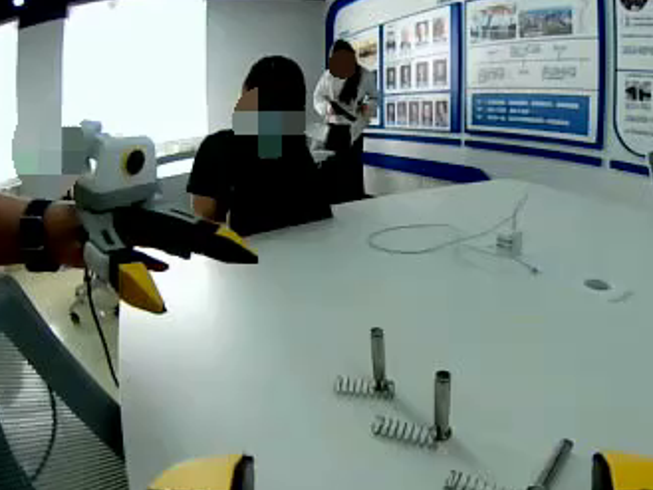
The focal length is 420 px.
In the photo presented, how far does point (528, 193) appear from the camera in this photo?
3.558ft

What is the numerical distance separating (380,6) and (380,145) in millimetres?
1464

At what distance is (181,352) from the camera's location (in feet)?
1.46

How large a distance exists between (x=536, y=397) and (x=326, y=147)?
2536 millimetres

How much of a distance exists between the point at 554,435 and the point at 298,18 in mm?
5253

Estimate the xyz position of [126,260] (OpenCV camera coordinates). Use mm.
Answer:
(-145, 10, 274)

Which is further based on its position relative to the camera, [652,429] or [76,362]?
[76,362]

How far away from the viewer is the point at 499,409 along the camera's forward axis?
0.989ft

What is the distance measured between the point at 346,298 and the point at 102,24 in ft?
15.31

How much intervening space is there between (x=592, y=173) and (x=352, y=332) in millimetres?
2301

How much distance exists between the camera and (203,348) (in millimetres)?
449

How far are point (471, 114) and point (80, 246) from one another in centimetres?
308.3

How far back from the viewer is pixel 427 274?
23.23 inches

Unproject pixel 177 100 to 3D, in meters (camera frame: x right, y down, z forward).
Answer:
(-1.711, -1.571, 4.245)

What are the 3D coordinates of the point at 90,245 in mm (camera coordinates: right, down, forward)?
(-183, -2, 283)

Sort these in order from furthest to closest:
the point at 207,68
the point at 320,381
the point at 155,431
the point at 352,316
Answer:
the point at 207,68, the point at 352,316, the point at 320,381, the point at 155,431

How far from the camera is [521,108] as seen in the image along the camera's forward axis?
2489 millimetres

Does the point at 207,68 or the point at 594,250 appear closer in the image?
the point at 594,250

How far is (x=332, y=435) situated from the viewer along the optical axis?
0.30 metres

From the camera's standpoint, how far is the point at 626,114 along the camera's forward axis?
1.79 meters

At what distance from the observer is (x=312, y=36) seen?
15.517 feet

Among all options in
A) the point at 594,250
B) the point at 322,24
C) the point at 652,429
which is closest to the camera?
the point at 652,429

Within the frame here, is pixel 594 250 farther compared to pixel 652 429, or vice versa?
pixel 594 250
